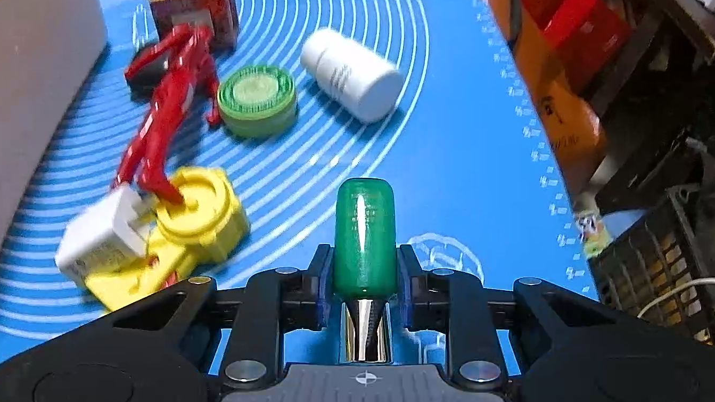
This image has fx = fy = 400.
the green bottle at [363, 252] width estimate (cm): 2.0
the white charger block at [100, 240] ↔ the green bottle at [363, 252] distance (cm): 11.5
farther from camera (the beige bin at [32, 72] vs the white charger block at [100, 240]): beige bin
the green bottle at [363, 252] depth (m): 0.127
